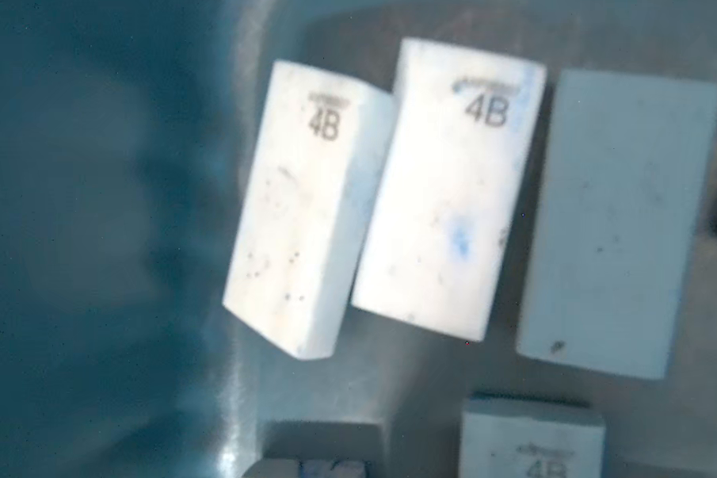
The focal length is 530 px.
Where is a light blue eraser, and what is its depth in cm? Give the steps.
Pixel: (631, 128)
Edges: (538, 205), (693, 234)
Size in pixels = sqrt((693 - 538)**2 + (234 - 205)**2) = 158 px
Physical size ~ 2.4 cm
Depth = focal length * physical size / size in pixels = 530 * 2.4 / 158 = 8.1 cm
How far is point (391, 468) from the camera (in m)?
0.111
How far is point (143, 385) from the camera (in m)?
0.099
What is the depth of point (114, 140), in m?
0.084
